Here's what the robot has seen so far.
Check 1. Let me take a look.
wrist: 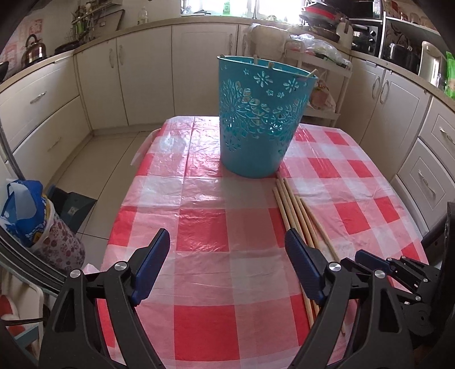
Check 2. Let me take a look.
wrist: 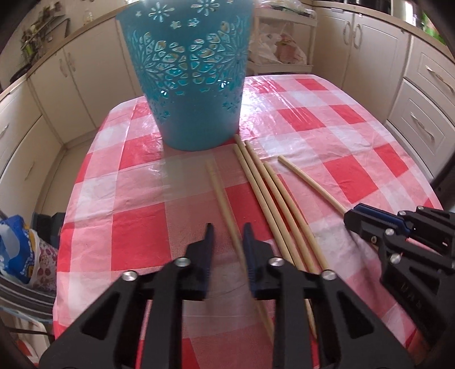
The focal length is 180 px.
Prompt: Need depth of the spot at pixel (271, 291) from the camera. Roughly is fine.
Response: Around 7 cm.

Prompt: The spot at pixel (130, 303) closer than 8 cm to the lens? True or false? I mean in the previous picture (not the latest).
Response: True.

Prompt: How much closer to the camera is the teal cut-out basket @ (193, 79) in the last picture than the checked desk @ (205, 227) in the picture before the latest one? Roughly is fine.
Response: 8 cm.

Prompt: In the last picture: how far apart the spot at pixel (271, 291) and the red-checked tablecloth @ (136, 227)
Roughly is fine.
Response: Around 12 cm.

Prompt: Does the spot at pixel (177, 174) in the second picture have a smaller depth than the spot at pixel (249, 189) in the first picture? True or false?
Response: True.

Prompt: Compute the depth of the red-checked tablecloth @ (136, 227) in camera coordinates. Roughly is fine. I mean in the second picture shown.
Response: Around 13 cm.

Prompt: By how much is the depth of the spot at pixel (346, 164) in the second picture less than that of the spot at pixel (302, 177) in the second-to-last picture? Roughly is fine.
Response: 10 cm.

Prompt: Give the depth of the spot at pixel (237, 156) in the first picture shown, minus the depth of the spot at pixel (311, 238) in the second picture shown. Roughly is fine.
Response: 12 cm.

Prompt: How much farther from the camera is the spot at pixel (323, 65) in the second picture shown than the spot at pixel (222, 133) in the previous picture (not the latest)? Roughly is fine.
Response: 49 cm.

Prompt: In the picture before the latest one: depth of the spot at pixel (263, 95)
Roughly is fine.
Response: Around 16 cm.

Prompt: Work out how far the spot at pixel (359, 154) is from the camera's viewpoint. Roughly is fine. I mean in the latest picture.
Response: Around 17 cm.

